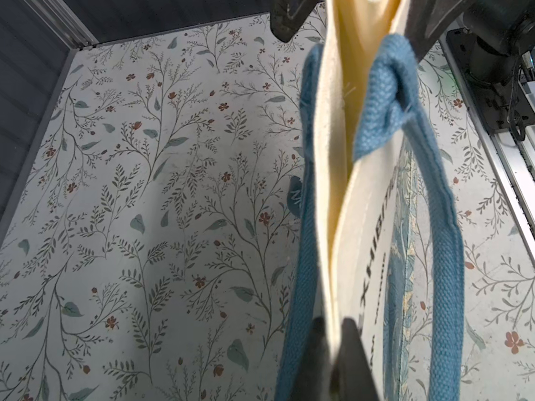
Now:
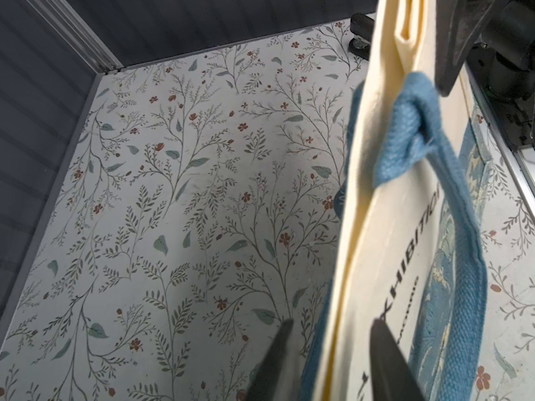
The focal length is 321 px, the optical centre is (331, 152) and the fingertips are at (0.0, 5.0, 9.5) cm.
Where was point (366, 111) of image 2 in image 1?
[326, 73]
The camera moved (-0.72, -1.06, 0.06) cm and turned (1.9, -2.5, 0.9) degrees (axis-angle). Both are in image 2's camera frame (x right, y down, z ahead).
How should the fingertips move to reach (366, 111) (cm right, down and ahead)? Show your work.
In image 1: (326, 73)
Lens distortion: small, but non-square pixels can throw off triangulation
Estimated depth ≈ 10.2 cm
Right of the camera = (x - centre x) * depth / focal length = (366 - 331) * 10.2 / 321 = 1.1 cm
Down from the camera = (y - centre y) * depth / focal length = (111 - 152) * 10.2 / 321 = -1.3 cm
From the fingertips = (right, down, depth) - fingertips = (1.1, -1.3, 10.2) - (0.0, 5.0, 9.5) = (1.1, -6.3, 0.7) cm
Is that point where the fingertips would close? no
